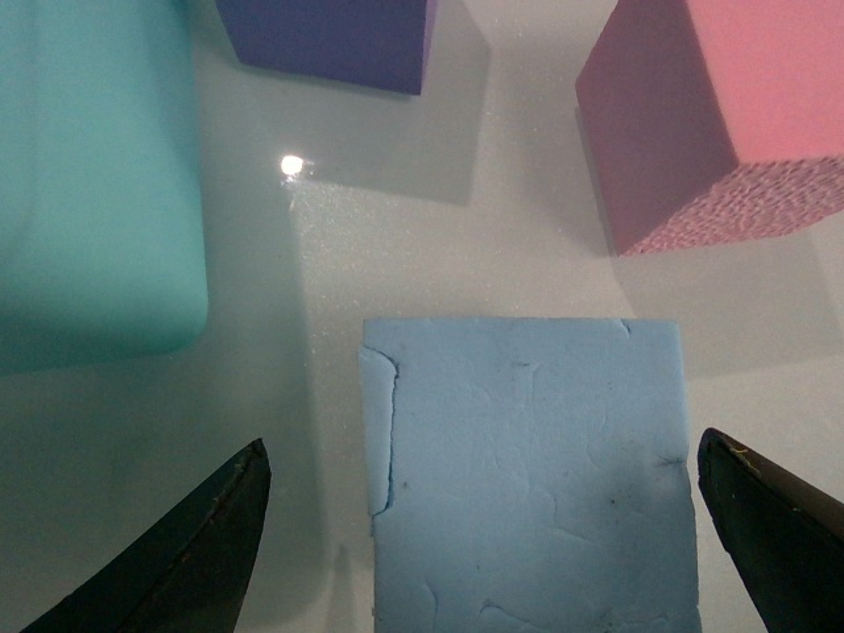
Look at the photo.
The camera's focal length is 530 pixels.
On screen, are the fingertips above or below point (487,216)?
below
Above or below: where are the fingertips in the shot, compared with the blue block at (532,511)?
above
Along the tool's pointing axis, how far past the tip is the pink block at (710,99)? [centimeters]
4.2 centimeters
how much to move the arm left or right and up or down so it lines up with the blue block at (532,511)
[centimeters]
right 1.0 centimeters, down 0.2 centimeters
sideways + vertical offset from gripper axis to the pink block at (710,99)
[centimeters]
right 5.2 centimeters, up 5.5 centimeters
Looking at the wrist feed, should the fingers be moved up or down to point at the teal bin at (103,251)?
up
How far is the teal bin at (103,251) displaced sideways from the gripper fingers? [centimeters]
left 6.1 centimeters
